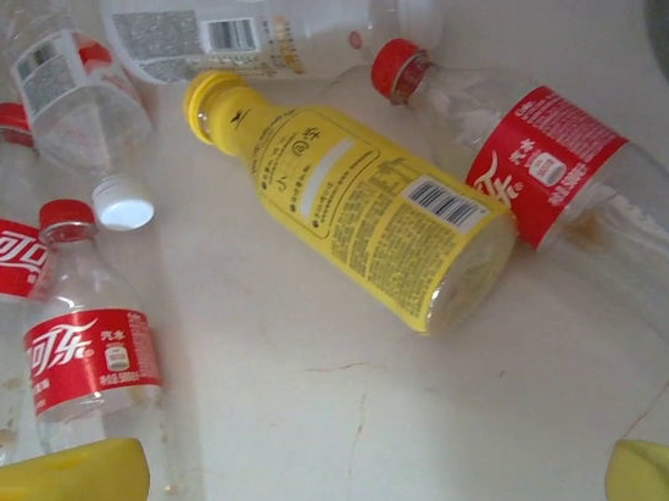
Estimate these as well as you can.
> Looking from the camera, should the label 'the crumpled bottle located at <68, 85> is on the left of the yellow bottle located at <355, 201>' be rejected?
No.
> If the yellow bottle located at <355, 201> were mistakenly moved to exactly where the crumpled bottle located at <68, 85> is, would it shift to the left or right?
Left.
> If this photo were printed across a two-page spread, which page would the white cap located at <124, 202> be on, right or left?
Left.
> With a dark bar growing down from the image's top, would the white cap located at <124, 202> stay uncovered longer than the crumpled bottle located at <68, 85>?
Yes.
